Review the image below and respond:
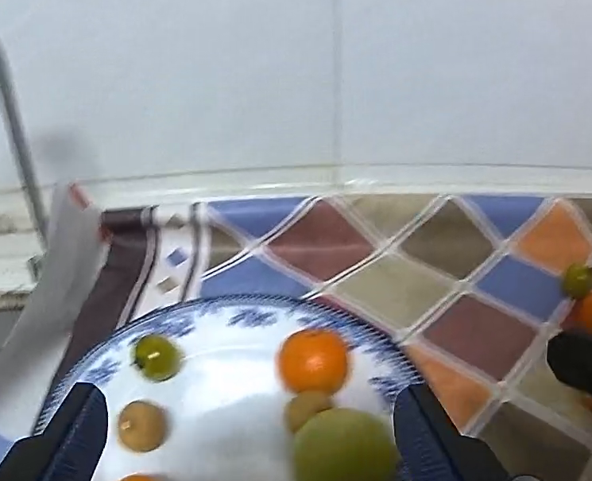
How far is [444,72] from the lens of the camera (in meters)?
0.359

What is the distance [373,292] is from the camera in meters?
0.346

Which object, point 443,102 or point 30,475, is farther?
point 443,102

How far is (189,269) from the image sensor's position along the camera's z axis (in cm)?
37.3

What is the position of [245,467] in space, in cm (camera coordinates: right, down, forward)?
(-2.3, 11.2, 22.1)

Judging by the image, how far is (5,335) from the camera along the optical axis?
32.8 cm

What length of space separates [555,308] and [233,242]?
257mm

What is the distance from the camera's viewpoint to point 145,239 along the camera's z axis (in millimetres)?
385

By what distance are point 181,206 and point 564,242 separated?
0.330m

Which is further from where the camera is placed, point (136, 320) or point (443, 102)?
point (443, 102)

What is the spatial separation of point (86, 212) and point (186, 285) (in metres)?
0.095

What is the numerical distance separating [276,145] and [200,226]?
0.088 m

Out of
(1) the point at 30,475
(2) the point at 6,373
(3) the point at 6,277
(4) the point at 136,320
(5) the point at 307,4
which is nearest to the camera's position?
(1) the point at 30,475

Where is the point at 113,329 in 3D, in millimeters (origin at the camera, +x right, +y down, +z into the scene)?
(-124, 60, 311)

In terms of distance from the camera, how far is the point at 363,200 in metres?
0.384

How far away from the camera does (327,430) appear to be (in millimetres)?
197

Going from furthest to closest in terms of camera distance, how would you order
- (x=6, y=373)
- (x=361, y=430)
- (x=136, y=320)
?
1. (x=136, y=320)
2. (x=6, y=373)
3. (x=361, y=430)

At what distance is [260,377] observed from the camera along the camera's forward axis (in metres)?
0.273

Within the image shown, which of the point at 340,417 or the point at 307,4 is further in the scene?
the point at 307,4

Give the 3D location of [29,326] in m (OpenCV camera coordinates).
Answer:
(-0.162, 0.052, 0.263)

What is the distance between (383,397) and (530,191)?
25.1cm

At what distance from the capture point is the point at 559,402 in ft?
0.826

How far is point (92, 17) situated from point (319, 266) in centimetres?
25.8
